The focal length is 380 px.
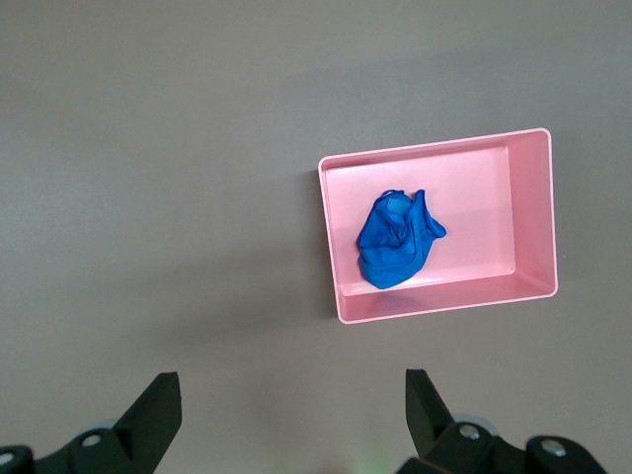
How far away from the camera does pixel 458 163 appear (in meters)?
0.62

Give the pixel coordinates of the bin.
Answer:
(473,179)

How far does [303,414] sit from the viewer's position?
0.69m

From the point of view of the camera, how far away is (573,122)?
609 mm

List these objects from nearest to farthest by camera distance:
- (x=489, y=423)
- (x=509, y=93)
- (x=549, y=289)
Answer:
(x=549, y=289)
(x=509, y=93)
(x=489, y=423)

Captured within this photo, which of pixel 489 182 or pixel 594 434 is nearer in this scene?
pixel 489 182

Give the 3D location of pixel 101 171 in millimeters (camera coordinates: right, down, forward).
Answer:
(-356, -110, 622)

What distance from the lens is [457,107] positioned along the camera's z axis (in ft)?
1.99

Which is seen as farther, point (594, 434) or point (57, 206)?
point (594, 434)

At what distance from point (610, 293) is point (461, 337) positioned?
10.44 inches

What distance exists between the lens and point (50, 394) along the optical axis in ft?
2.23

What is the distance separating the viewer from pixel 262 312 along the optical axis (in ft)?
2.16

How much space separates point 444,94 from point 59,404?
2.806 feet

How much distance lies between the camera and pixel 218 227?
0.64m

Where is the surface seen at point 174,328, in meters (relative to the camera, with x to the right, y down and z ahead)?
(-0.250, 0.156, 0.661)

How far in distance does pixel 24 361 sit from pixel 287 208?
0.54 m

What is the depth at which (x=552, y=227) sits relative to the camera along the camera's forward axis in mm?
541

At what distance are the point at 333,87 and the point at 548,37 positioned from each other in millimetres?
344
